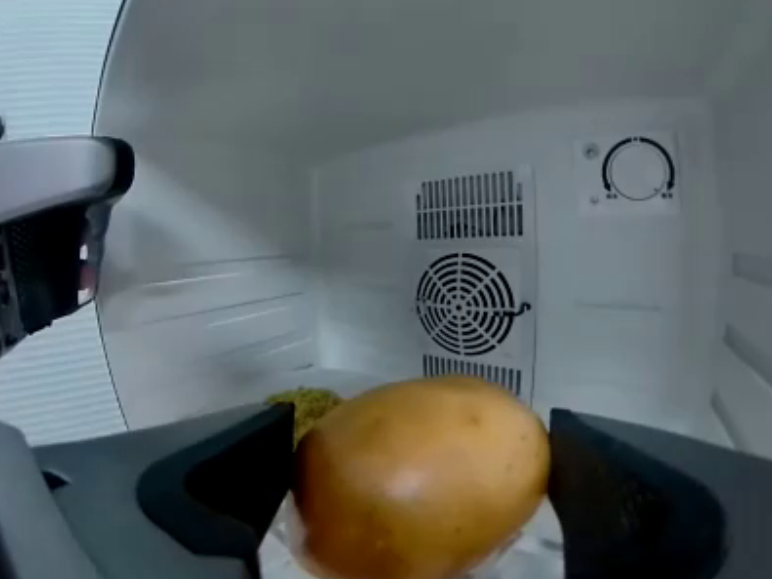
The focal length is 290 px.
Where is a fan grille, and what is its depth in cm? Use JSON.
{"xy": [466, 303], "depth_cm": 21.8}
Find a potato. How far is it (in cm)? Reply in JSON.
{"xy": [420, 482], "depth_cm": 5.7}
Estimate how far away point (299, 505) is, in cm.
6.4
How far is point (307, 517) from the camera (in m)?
0.061
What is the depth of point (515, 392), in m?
0.219
